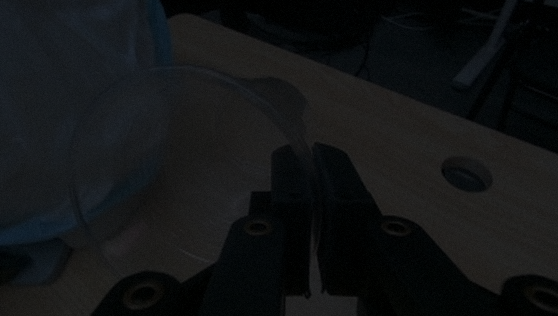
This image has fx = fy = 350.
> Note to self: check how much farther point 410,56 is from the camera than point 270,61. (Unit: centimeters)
approx. 109.4 cm
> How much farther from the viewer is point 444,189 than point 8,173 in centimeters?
approx. 14.4 cm
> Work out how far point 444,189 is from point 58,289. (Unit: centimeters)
approx. 36.8 cm
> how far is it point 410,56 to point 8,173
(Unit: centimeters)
approx. 167.9 cm
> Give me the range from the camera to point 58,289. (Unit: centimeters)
approx. 28.7 cm
